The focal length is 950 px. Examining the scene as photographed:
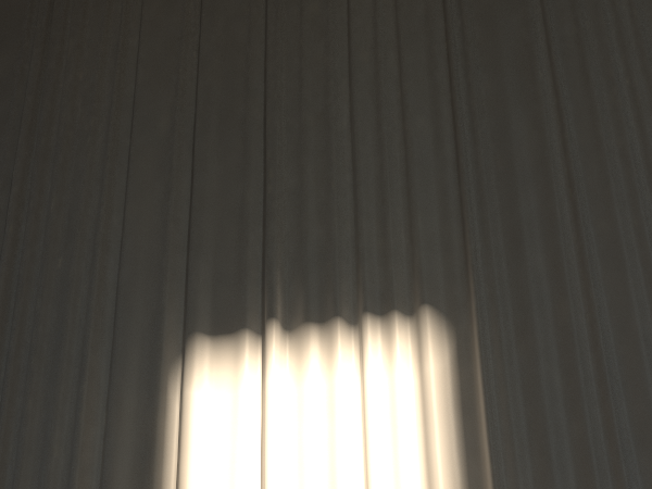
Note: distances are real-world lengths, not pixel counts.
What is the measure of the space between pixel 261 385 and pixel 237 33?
3.14 m

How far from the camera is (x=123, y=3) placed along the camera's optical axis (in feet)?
27.8

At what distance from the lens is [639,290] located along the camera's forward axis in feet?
19.8

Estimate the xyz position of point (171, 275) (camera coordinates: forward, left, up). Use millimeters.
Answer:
(6872, 1113, -221)

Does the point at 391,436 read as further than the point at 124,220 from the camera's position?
No

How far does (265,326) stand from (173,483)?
1.22 meters

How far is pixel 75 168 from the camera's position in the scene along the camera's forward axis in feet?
25.2

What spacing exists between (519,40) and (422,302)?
7.24 feet

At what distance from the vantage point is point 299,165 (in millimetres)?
7166

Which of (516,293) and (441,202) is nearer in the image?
(516,293)

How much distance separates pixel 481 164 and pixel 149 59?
299 cm

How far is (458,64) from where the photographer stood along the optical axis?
7.32m

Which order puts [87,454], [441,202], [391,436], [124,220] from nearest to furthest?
[391,436] < [87,454] < [441,202] < [124,220]

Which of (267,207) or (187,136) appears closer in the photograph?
(267,207)

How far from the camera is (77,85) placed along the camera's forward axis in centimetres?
818

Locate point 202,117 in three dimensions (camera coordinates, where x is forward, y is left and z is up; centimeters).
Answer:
(759, 96, 96)

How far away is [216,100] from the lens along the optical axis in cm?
769

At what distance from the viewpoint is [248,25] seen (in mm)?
8042

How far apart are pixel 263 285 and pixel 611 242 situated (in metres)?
2.31

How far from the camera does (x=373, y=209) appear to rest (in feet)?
22.3

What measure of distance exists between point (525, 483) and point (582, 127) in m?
2.56

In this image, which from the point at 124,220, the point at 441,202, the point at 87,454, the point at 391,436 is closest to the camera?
the point at 391,436

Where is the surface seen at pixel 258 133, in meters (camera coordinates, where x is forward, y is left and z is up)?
(7.42, 0.52, 0.82)
